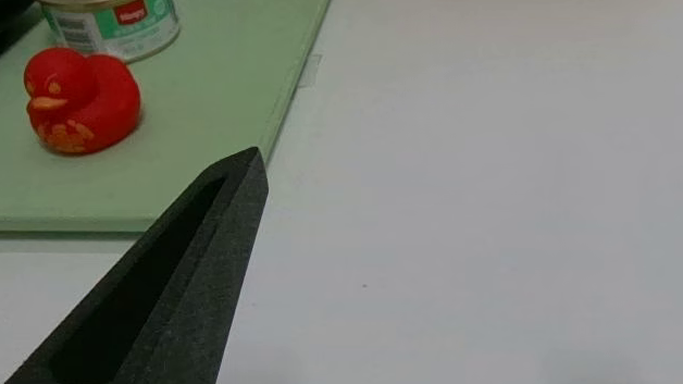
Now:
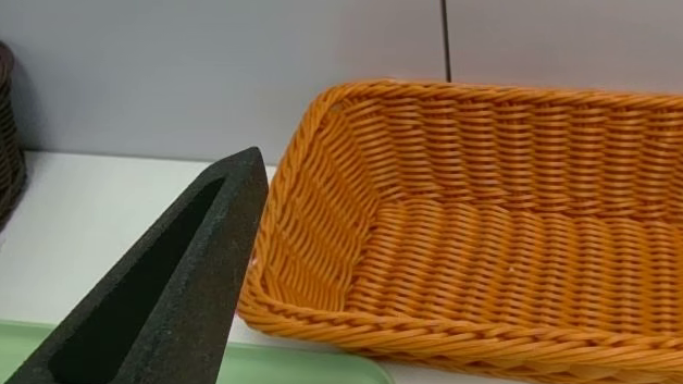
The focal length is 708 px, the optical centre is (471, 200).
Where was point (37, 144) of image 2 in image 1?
out of view
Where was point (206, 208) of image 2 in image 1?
on the gripper
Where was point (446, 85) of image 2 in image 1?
out of view
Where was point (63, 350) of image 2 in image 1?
on the gripper
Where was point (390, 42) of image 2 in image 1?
out of view
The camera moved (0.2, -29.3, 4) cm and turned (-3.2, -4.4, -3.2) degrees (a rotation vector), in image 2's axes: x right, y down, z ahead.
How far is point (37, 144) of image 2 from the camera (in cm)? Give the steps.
Same point in image 1: out of view, so can't triangulate
Depth ≈ 56.9 cm
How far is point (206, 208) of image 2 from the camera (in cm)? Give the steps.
Same point in image 1: it moves with the camera, so can't triangulate
Depth ≈ 10.1 cm
